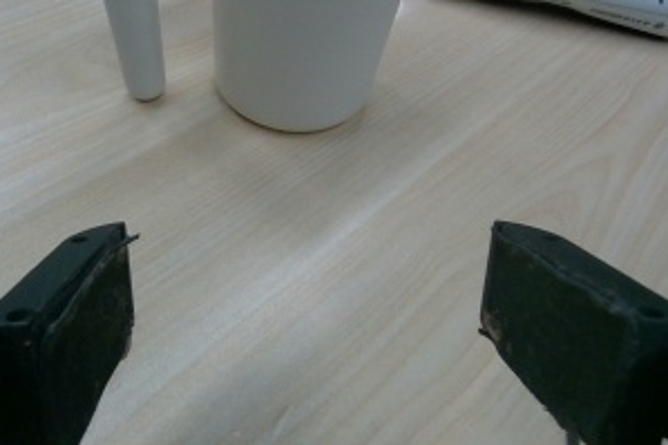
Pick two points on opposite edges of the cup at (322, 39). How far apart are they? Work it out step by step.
Real size ≈ 6.5 cm
Endpoints: (215, 39), (385, 39)
Size in pixels = 385 − 215 = 170 px
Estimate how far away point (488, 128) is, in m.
0.22
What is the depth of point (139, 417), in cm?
13.2
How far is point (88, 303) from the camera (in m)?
0.08
